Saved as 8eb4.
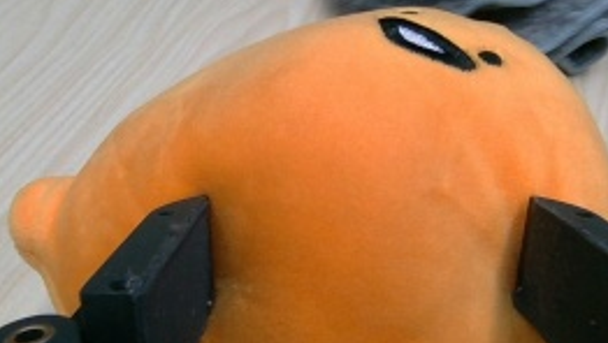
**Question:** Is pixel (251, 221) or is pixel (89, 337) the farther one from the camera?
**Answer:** pixel (251, 221)

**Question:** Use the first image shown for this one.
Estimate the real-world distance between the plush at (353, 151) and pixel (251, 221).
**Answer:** 0.022 m

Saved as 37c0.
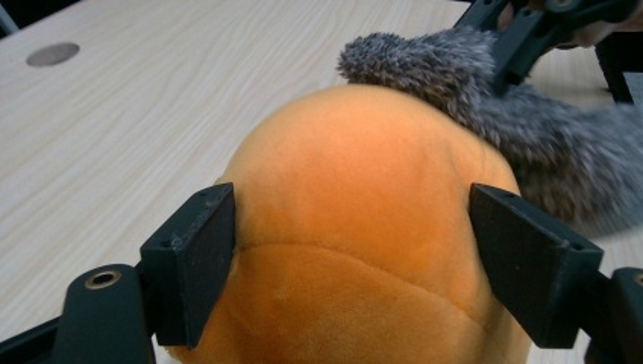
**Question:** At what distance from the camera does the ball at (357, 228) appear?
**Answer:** 0.083 m

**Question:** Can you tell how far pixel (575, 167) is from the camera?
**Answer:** 0.117 m

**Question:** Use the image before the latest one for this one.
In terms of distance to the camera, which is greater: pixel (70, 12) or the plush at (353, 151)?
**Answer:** pixel (70, 12)

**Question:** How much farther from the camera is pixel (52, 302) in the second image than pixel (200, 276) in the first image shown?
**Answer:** 0.088 m

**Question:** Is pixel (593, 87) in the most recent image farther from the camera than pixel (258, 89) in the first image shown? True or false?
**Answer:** true

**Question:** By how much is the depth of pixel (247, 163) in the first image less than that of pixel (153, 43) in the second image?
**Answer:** 0.260 m

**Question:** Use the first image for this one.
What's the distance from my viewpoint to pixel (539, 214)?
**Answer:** 0.086 m

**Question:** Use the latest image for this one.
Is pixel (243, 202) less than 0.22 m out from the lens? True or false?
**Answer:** true

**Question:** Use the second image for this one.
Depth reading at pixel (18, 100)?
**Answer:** 0.289 m

